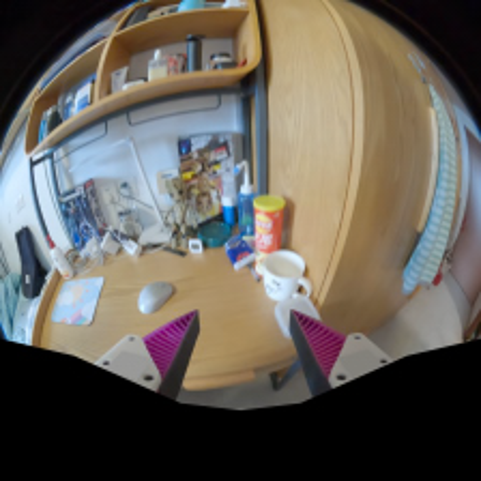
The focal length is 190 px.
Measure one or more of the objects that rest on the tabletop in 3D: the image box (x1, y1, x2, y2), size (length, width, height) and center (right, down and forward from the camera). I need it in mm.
1. gray computer mouse: [137, 281, 174, 314]; [107, 56, 37]; [-224, 150, 440] mm

